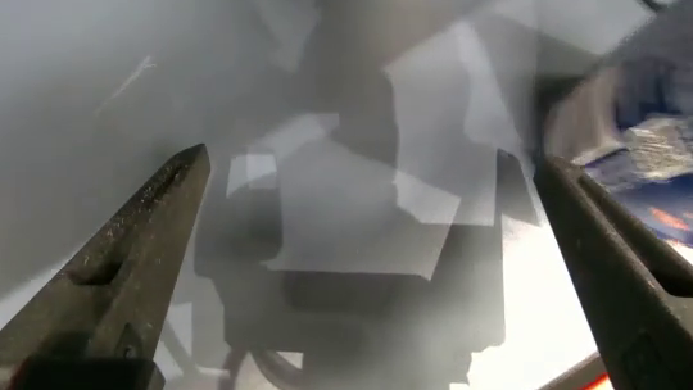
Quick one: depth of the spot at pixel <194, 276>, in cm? ~15.1 centimetres
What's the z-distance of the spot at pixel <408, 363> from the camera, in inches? ~5.6 inches
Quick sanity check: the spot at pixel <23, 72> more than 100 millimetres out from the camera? Yes
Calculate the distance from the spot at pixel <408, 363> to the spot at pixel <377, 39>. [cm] ~12.1 centimetres
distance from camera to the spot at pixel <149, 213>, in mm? ~93 millimetres
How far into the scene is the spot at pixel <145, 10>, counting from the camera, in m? ~0.175 metres
